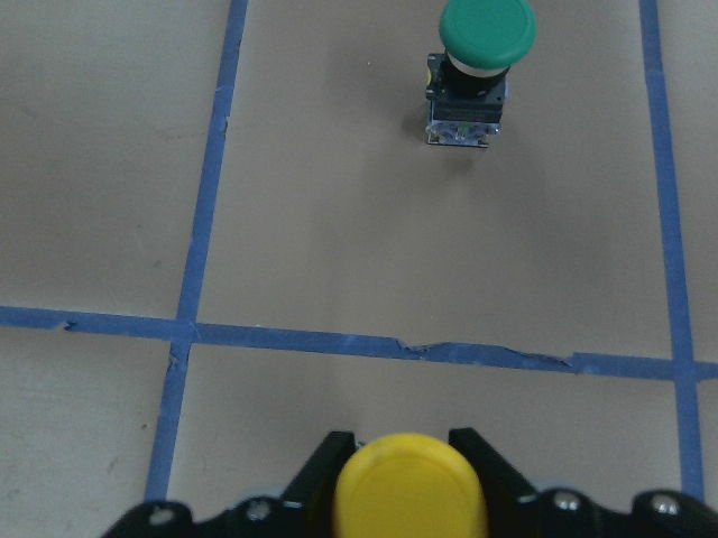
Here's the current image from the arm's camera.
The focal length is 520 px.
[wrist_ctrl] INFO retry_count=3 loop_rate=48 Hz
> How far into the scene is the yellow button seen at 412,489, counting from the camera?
0.128 m.
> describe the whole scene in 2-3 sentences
The view looks down on a greyish-tan surface divided up by strips of blue tape, a bit torn in places. A green push button with a black body stands near the top. At the bottom, dark gripper fingers are on either side of a yellow round-topped button.
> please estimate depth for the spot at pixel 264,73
0.291 m.
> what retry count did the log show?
The log shows a retry count of 3.
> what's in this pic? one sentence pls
A green push button sits on a flat greyish-tan surface marked with blue tape lines, with a yellow round-topped one between the gripper's dark fingers at the bottom edge.
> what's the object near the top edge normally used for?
pressing to operate a switch
